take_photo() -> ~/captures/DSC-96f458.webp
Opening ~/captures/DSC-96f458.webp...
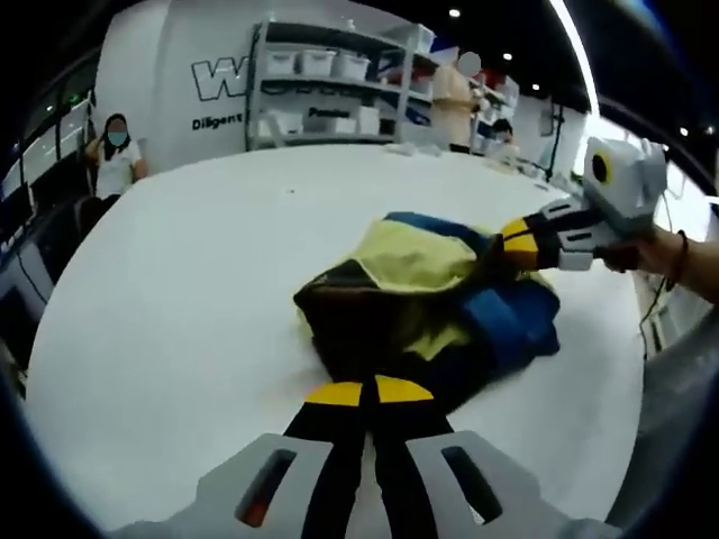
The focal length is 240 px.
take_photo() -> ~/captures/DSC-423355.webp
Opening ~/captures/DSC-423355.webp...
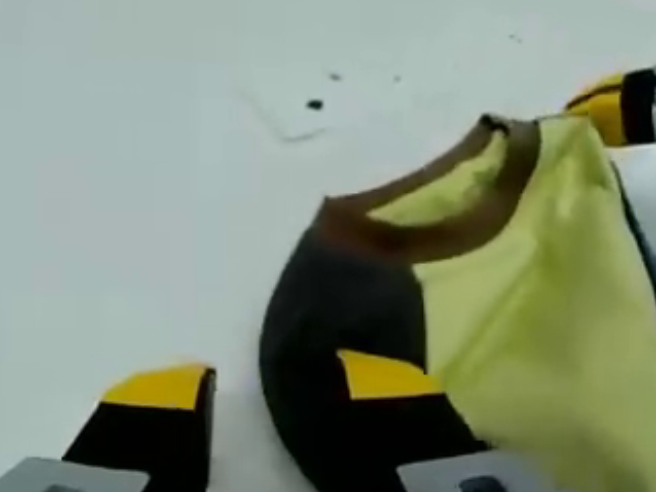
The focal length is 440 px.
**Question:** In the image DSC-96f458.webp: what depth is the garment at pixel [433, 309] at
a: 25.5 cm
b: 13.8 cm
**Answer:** b: 13.8 cm

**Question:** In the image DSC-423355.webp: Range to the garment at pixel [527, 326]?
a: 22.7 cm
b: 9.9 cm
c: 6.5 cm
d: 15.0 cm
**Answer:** d: 15.0 cm

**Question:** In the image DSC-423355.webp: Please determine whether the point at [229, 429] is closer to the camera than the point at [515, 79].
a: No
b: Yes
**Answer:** b: Yes

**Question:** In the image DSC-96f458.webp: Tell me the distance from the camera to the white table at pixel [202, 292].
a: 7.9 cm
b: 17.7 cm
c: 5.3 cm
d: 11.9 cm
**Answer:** b: 17.7 cm

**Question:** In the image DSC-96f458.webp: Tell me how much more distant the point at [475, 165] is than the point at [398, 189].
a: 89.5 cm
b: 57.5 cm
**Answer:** b: 57.5 cm

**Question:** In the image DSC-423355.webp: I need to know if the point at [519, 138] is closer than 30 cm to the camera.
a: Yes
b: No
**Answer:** a: Yes

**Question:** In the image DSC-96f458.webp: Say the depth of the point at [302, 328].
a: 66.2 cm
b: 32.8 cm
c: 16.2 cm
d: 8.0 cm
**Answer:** c: 16.2 cm

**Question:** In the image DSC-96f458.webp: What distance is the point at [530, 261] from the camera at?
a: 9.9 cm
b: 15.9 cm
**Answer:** b: 15.9 cm

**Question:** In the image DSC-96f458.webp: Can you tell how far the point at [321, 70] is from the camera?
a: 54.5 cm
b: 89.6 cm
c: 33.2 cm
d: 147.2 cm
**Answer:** d: 147.2 cm

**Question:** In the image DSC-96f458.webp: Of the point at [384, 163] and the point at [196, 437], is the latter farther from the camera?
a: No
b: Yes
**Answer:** a: No

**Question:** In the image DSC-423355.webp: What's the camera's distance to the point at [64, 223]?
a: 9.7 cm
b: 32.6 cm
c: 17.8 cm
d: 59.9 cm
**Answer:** c: 17.8 cm

